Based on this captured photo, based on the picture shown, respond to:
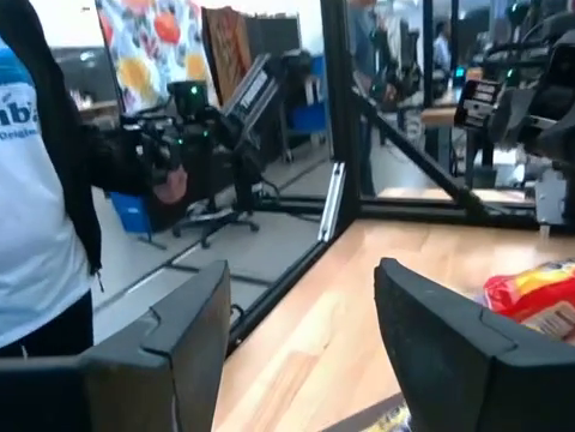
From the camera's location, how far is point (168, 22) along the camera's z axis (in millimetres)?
2739

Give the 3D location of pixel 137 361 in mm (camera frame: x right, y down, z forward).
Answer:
(-22, 21, 56)

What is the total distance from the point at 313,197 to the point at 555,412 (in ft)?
2.544

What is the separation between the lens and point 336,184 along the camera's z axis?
2.331 feet

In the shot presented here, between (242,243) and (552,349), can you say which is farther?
(242,243)

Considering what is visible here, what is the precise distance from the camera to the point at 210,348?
0.085m

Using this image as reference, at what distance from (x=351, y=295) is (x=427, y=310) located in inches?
17.25

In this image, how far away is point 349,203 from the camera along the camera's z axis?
731 mm

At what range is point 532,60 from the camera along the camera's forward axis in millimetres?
428

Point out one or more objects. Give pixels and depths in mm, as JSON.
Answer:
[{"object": "red packet", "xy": [560, 299], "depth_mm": 247}]

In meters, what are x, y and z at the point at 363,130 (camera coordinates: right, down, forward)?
(0.133, -0.151, 0.690)

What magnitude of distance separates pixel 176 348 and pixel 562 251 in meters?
0.622

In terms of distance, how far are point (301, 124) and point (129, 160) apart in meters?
4.418

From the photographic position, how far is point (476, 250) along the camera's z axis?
577 millimetres

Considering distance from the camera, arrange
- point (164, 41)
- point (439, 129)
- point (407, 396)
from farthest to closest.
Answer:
point (164, 41), point (439, 129), point (407, 396)

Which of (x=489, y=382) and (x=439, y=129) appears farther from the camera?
(x=439, y=129)

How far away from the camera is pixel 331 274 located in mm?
564

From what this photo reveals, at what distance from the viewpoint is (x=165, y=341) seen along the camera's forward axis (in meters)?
0.062
